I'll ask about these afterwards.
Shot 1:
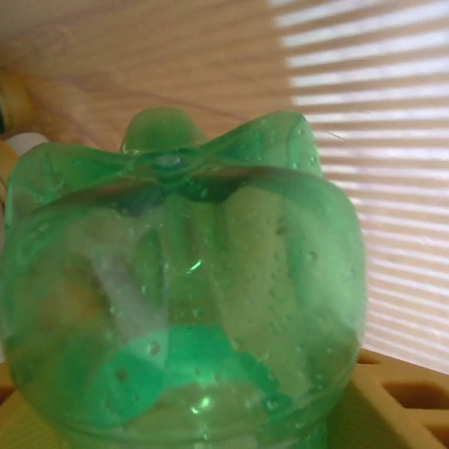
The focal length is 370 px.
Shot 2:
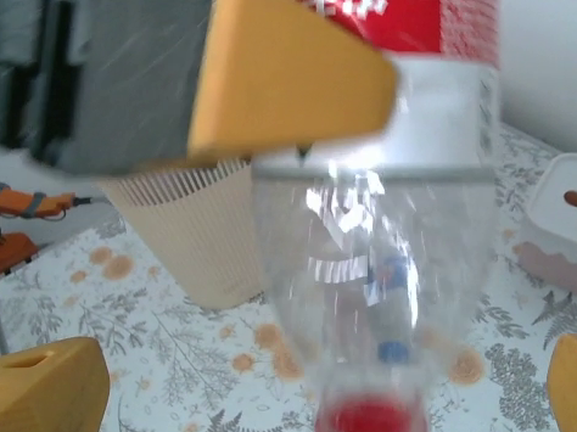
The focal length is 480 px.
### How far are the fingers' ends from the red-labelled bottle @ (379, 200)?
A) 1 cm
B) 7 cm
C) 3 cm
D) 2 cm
C

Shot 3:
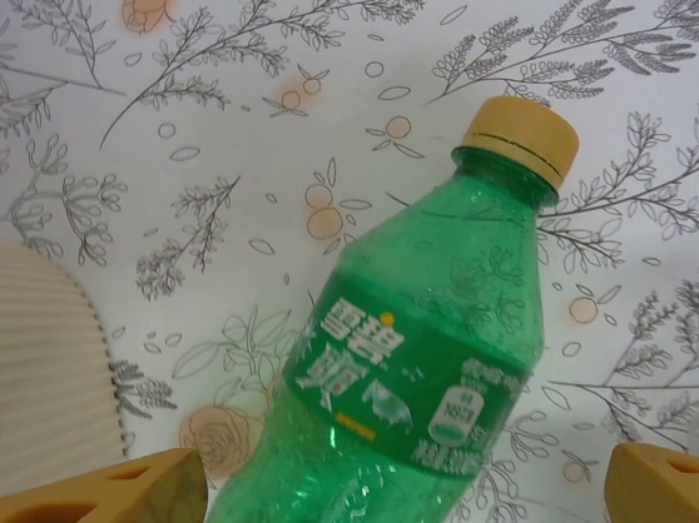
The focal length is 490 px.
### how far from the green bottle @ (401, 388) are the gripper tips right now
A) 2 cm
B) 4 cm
A

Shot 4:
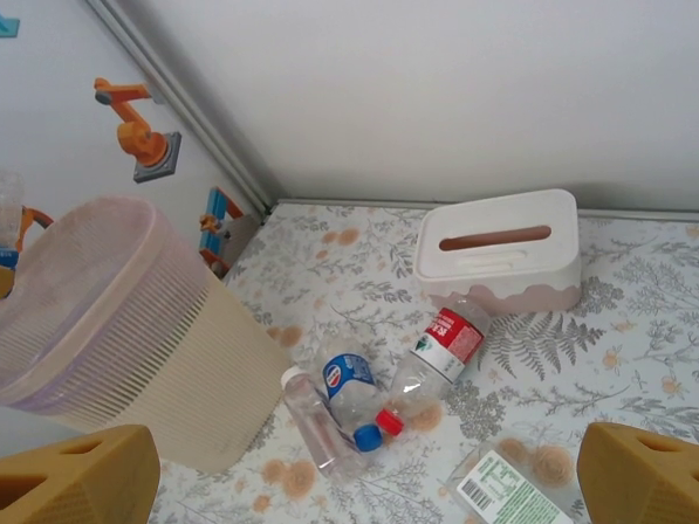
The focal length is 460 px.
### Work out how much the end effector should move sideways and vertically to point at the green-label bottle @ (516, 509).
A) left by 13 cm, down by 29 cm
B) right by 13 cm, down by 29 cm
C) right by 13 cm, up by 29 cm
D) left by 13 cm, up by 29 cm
B

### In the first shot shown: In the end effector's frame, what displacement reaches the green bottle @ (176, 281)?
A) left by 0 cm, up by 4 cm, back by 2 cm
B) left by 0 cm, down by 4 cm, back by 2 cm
A

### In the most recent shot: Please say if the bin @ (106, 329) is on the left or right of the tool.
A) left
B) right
A

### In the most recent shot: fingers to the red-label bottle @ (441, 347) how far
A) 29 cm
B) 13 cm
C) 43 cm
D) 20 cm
C

